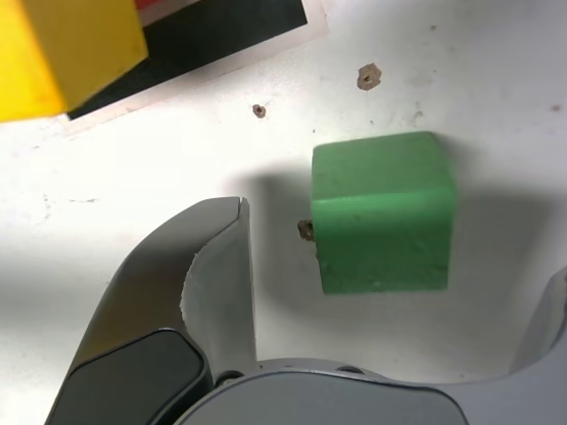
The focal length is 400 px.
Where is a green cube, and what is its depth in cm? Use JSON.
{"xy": [384, 191], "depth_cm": 10.9}
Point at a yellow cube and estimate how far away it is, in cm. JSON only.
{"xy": [7, 56], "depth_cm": 6.2}
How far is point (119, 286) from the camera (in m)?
0.086
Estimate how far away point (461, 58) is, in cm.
12.5
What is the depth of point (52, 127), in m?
0.162
